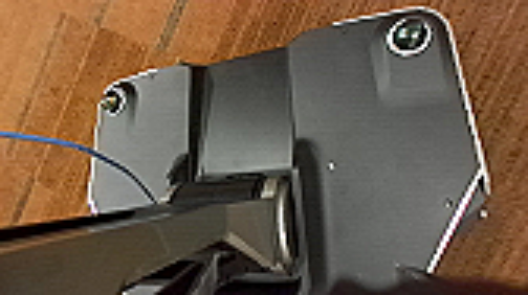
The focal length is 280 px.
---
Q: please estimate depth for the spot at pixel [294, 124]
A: About 436 mm from the camera.
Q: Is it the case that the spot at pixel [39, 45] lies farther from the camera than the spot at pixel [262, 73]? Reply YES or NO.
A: YES
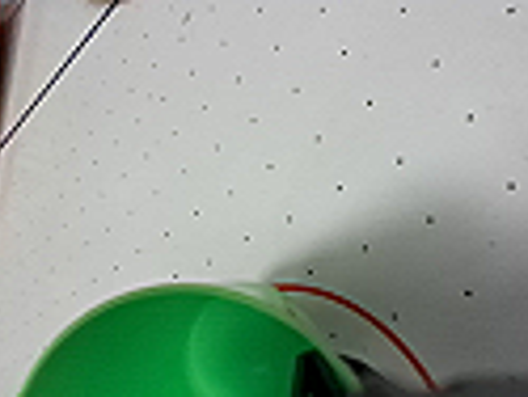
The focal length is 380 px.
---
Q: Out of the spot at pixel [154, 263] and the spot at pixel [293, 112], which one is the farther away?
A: The spot at pixel [154, 263], by depth.
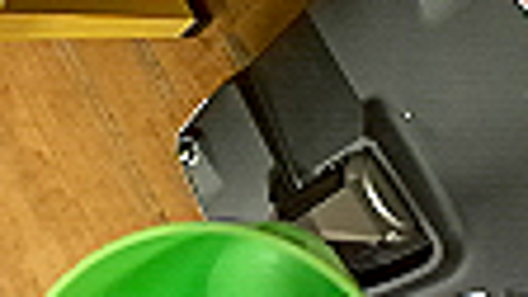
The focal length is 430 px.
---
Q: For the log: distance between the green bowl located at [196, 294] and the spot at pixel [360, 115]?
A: ~449 mm
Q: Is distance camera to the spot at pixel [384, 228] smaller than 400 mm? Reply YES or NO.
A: NO
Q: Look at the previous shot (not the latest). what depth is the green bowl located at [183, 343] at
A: I'd estimate 162 mm.
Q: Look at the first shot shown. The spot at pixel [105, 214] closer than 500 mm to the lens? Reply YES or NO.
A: YES
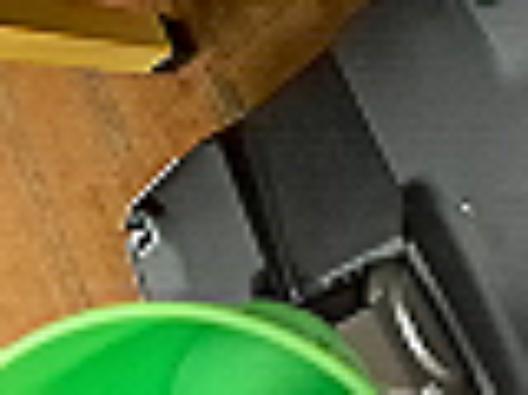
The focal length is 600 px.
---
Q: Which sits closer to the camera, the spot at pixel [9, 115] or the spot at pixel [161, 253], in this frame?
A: The spot at pixel [161, 253] is nearer the lens.
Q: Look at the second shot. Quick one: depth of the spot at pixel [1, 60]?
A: Its depth is about 389 mm.
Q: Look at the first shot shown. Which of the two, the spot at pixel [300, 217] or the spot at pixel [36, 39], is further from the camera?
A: The spot at pixel [36, 39] is the farther one.
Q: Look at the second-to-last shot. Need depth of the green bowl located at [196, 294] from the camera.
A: Estimated at 182 mm.
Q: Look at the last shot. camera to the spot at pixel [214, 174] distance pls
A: It's about 717 mm away.
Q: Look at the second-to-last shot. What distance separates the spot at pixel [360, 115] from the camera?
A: Around 587 mm.
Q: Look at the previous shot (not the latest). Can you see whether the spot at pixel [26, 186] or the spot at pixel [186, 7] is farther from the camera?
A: Farther: the spot at pixel [26, 186]
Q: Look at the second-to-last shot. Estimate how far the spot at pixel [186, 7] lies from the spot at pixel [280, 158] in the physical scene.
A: Somewhere around 526 mm.
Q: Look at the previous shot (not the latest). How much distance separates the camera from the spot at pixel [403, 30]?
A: 524 mm or so.
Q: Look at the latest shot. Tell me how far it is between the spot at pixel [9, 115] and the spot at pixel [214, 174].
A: That's roughly 976 mm.
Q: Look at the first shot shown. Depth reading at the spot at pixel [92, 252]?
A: 133 mm, roughly.
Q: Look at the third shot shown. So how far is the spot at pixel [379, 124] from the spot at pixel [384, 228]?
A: About 142 mm.
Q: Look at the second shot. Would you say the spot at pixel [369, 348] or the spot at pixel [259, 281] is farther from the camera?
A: I think the spot at pixel [259, 281].
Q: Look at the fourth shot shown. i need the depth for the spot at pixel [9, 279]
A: Depth: 1589 mm.
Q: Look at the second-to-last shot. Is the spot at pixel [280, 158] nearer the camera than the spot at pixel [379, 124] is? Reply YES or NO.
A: NO
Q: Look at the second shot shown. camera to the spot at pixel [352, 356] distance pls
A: Estimated at 137 mm.
